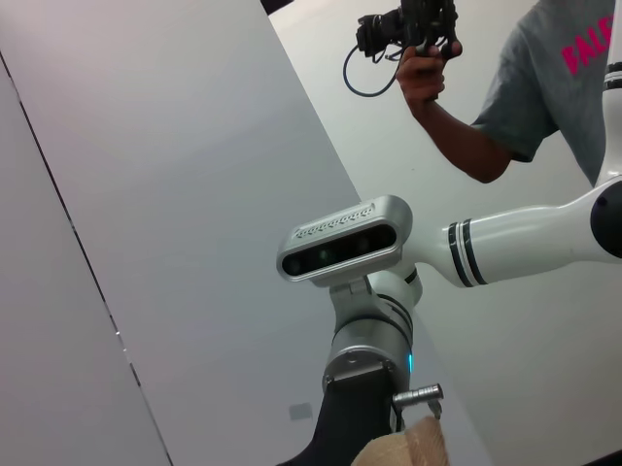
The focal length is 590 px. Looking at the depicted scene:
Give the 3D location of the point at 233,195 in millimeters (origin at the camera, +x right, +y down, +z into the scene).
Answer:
(-107, -61, 892)

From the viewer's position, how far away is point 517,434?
2307 mm

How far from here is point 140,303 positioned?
35.81 inches

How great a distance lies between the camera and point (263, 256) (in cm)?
87.0

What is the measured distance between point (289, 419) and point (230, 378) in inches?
4.08

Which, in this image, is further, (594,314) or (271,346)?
(594,314)

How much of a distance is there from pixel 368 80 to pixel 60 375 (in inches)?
76.40

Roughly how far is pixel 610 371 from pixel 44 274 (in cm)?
213.0

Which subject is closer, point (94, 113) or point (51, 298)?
point (51, 298)

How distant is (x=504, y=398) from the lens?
2.32 meters

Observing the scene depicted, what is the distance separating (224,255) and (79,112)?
0.35 meters

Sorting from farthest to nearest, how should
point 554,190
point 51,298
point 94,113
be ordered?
point 554,190 → point 94,113 → point 51,298

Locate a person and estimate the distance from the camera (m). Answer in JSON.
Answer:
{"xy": [516, 87], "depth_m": 0.961}

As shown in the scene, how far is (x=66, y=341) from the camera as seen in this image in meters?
0.81

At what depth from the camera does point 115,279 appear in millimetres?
924

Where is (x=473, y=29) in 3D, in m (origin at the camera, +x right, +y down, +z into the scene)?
(0.667, -0.818, 2.360)

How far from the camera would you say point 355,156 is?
7.894 feet

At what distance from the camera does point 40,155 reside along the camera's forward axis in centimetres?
96.8
